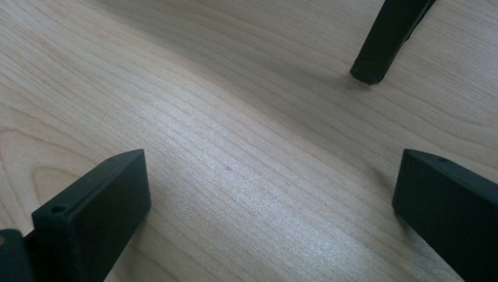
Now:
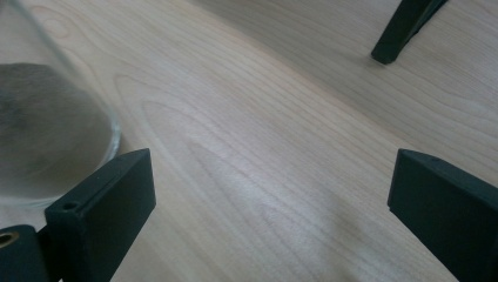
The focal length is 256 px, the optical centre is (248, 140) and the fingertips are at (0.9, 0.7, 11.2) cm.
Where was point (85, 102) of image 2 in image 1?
out of view
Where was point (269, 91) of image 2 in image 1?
[213, 136]
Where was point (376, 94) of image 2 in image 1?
[363, 127]
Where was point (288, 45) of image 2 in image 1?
[242, 67]
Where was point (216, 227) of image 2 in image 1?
out of view
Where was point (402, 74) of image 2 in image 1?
[393, 97]
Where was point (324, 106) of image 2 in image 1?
[290, 153]
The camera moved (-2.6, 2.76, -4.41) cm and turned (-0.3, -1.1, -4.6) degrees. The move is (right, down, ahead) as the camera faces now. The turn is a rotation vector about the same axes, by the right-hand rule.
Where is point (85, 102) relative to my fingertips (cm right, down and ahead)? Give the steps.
Same point in image 1: out of view, so can't triangulate
Estimated depth ≈ 9.4 cm
Right of the camera = (x - centre x) * depth / focal length = (85 - 248) * 9.4 / 256 = -6.0 cm
Down from the camera = (y - centre y) * depth / focal length = (102 - 140) * 9.4 / 256 = -1.4 cm
From the fingertips = (right, down, depth) - fingertips = (-6.0, -1.4, 9.4) - (0.9, 0.7, 11.2) = (-6.9, -2.1, -1.8) cm
If I closed now, would that point be between the fingertips? no
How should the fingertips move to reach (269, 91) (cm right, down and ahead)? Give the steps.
Same point in image 1: (213, 136)
Lens distortion: small
With the camera's turn undone = (213, 136) rotated by (0.3, 1.1, 4.6) degrees = (218, 132)
Shift in x = 218 - 269 = -51 px
Pixels from centre = 218 - 248 = -30 px
Depth = (focal length * move right - pixels from centre * move ahead) / shift = (256 * (-2.6) - (-30) * (-4.41)) / (-51) = (-665.6 - 132.3) / (-51) = -797.9 / (-51) = 15.6 cm
Right of the camera = (x - centre x) * depth / focal length = (269 - 248) * 15.6 / 256 = 1.3 cm
Down from the camera = (y - centre y) * depth / focal length = (91 - 140) * 15.6 / 256 = -3.0 cm
From the fingertips = (right, down, depth) - fingertips = (1.3, -3.0, 15.6) - (0.9, 0.7, 11.2) = (0.4, -3.7, 4.4) cm
If I closed now, would that point be between the fingertips? no
